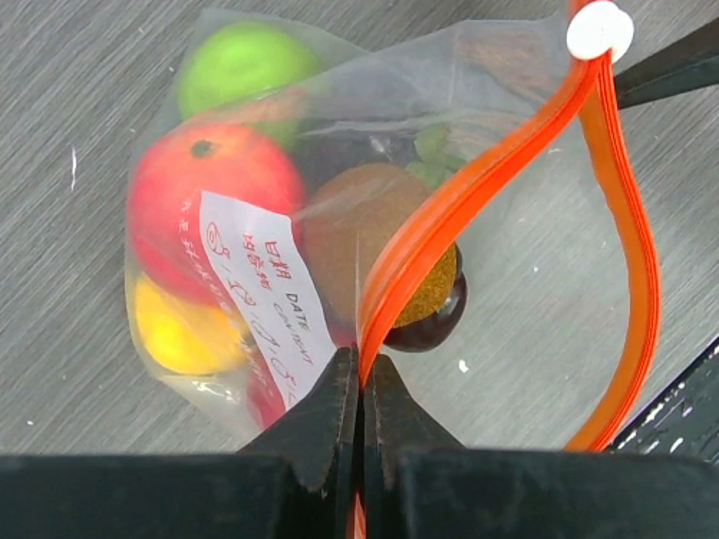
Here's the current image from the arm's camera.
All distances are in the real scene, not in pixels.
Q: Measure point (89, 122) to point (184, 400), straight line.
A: 178mm
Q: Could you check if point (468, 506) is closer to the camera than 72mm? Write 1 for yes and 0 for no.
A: 1
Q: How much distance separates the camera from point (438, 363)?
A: 366mm
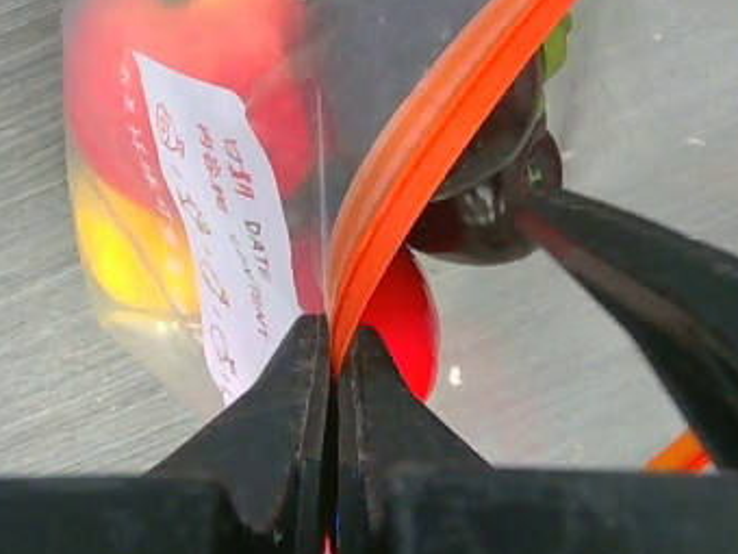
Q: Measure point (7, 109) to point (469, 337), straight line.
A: 217mm
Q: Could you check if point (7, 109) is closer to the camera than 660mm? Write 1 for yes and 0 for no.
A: 1
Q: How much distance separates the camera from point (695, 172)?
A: 385mm
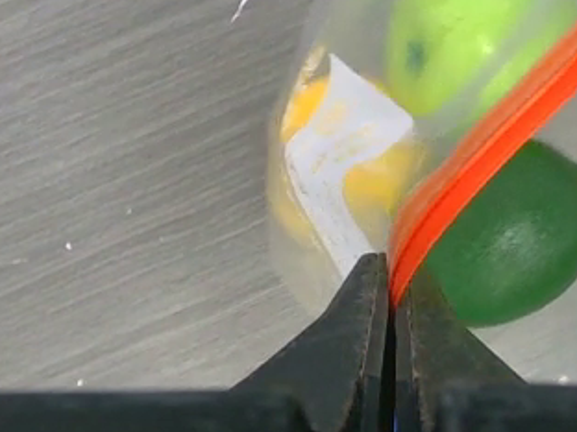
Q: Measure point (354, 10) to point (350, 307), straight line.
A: 291mm
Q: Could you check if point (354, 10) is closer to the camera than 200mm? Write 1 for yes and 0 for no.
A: 0
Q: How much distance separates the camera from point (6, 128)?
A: 405mm
